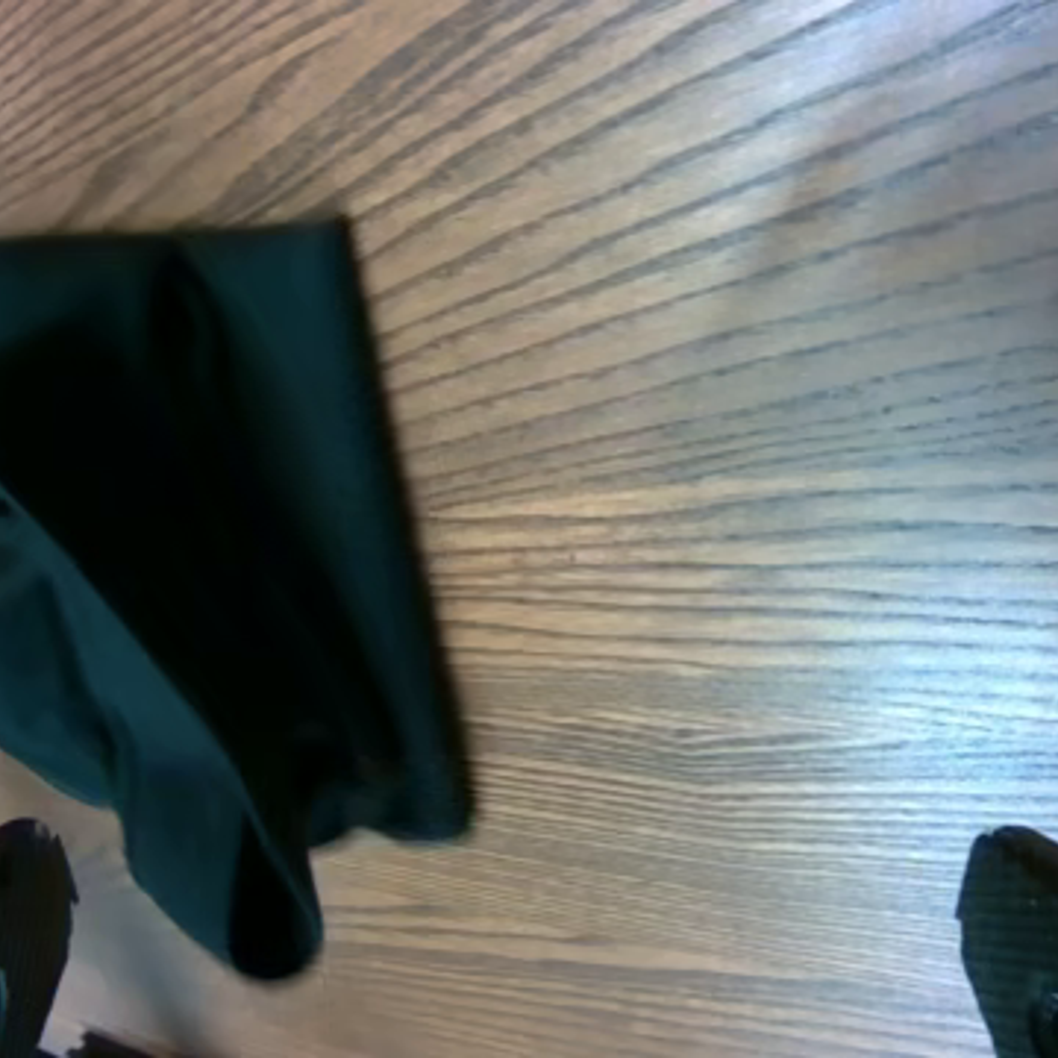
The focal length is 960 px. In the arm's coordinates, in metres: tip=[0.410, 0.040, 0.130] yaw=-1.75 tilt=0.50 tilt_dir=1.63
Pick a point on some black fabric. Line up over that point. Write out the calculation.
Black fabric: pixel (116, 380)
Going straight down, the gripper lands at: (827, 392)
Error right in the image: about -0.193 m
Error up in the image: about -0.027 m
Image right, in the arm's axes = (cos(yaw), sin(yaw)) = (cos(-1.75), sin(-1.75)) = (-0.178, -0.984)
Image up, in the arm's axes = (-sin(yaw), cos(yaw)) = (0.984, -0.178)
Move = error right * image right + error up * image up = -0.193 * (-0.178, -0.984) + (-0.027) * (0.984, -0.178) = (0.008, 0.195) m
Target = tip + move = (0.410, 0.040) + (0.008, 0.195) = (0.418, 0.235) m
Distance to move = sqrt(0.008^2 + 0.195^2) = 0.195 m
Lined up already (within 0.02 m)? 0.195 >= 0.02, so no
